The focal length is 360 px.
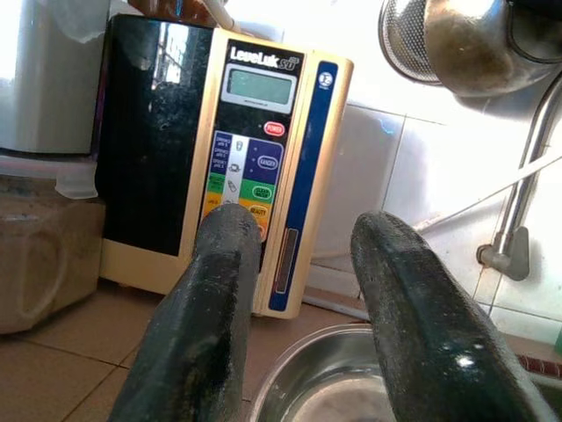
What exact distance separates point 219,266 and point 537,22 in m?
0.452

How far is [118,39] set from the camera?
0.348 m

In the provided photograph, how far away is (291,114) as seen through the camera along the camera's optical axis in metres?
0.343

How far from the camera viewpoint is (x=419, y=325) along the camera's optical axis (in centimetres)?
6.0

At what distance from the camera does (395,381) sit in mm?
68

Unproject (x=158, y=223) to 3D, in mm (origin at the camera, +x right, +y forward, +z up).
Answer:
(-128, 363, -14)

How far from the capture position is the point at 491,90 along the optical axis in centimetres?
42.6

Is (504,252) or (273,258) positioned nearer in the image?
(273,258)

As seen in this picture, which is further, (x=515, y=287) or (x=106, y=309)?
(x=515, y=287)

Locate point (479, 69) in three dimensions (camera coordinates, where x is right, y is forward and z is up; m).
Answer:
(0.228, 0.403, 0.163)

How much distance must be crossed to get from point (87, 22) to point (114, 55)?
3.7 cm

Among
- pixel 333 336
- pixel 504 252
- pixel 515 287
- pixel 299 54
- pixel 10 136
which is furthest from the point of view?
pixel 515 287

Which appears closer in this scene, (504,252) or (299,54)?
(299,54)

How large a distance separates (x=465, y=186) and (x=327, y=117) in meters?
0.286

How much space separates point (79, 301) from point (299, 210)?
24.5 centimetres

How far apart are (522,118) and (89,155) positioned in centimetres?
56.0

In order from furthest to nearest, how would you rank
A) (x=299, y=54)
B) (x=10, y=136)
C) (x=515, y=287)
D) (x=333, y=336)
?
1. (x=515, y=287)
2. (x=299, y=54)
3. (x=10, y=136)
4. (x=333, y=336)

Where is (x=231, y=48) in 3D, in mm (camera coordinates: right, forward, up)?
(-49, 336, 155)

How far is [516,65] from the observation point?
387 millimetres

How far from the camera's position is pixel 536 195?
506 mm

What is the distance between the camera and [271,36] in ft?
1.684

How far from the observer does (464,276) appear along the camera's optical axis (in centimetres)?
52.4

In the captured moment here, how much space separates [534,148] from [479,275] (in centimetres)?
19.4
